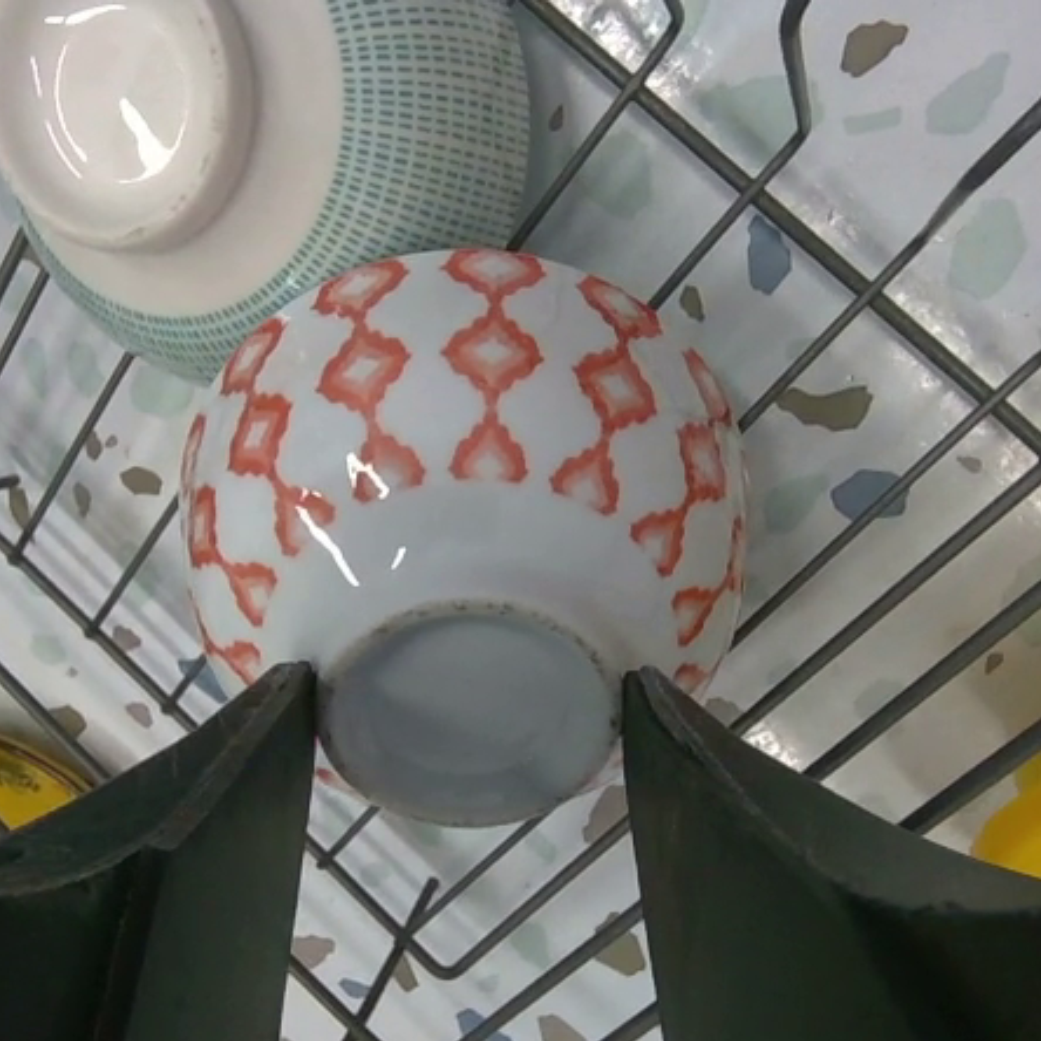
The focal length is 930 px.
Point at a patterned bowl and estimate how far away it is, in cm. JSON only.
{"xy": [463, 486], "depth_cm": 14.2}
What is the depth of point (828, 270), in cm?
19.5
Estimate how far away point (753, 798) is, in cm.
9.1
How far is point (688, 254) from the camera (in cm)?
20.3
